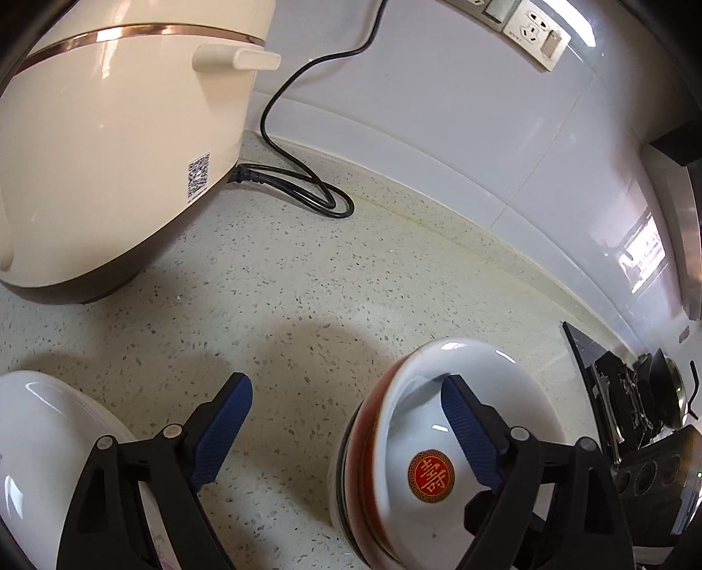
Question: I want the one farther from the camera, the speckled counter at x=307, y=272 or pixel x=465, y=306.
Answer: pixel x=465, y=306

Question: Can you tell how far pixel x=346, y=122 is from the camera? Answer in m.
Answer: 0.280 m

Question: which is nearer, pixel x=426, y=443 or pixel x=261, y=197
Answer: pixel x=426, y=443

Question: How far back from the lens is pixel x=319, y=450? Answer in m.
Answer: 0.131 m

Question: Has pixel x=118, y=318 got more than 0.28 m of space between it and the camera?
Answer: no

